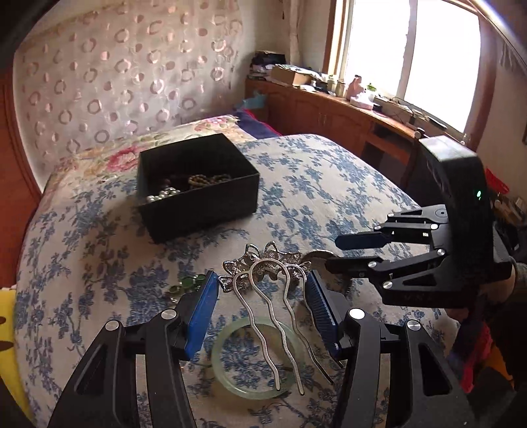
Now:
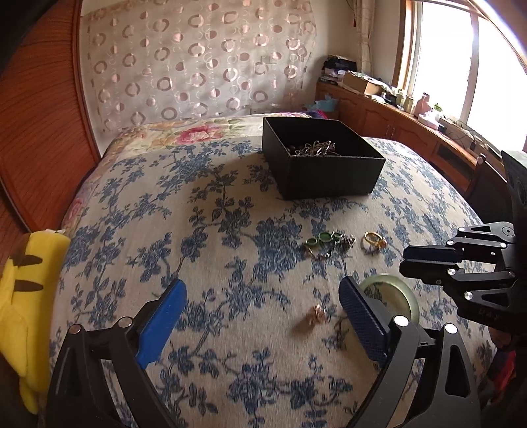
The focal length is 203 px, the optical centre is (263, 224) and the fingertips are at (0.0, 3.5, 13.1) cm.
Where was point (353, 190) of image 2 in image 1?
[232, 214]
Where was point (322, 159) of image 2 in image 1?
[180, 197]
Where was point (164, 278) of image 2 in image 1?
[72, 335]
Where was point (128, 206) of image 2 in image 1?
[45, 268]
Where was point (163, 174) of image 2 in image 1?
[67, 230]
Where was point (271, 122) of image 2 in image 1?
[144, 159]
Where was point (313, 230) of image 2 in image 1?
[179, 274]
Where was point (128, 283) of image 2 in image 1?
[53, 340]
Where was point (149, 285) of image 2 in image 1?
[65, 341]
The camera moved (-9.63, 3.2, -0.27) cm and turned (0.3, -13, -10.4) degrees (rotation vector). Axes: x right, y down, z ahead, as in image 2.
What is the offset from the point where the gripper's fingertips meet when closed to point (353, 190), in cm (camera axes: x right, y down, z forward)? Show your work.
In image 1: (232, 214)
Lens distortion: too large to triangulate
Depth by eye ≈ 23.3 cm
Right of the camera ≈ 11.3 cm
Down from the camera ≈ -4.3 cm
Offset = (right, down, depth) - fingertips = (11.3, -4.3, 23.3) - (0.0, 3.5, 13.1) = (11.3, -7.8, 10.2) cm
Would closing now pinch that exact spot? no
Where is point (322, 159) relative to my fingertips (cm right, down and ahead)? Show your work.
In image 1: (180, 197)
Lens distortion: too large to triangulate
Depth by eye ≈ 19.1 cm
Right of the camera ≈ 6.0 cm
Down from the camera ≈ -6.5 cm
Offset = (right, down, depth) - fingertips = (6.0, -6.5, 19.1) - (0.0, 3.5, 13.1) = (6.0, -10.0, 6.0) cm
Would closing now pinch that exact spot? no
